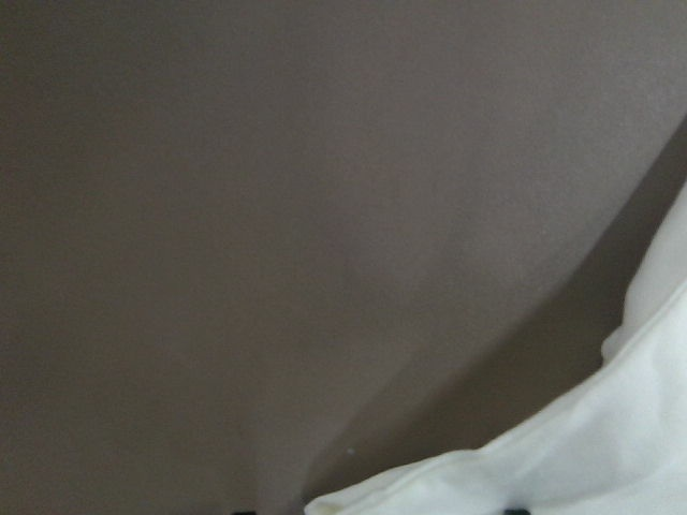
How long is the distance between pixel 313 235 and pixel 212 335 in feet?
0.15

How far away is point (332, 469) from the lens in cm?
16.1

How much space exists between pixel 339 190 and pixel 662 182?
11.1cm

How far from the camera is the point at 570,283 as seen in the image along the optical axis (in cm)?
16.8

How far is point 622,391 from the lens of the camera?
0.512ft

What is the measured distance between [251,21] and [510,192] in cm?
10.2

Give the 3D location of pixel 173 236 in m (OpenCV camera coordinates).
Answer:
(-0.054, -0.008, 0.158)

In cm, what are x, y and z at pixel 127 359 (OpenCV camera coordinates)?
(-6.8, 3.1, 15.6)

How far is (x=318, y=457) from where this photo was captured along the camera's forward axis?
0.16 m

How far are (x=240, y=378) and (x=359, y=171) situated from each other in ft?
0.25

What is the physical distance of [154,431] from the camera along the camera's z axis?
0.513 feet

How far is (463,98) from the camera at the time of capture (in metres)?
0.17

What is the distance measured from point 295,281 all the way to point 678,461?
136mm

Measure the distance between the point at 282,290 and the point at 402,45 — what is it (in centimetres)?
9.0

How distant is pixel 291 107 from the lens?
16.2 cm

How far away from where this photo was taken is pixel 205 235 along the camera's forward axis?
0.521 ft

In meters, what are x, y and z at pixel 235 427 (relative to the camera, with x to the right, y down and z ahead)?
(-0.034, 0.053, 0.159)

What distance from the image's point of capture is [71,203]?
15.6 cm
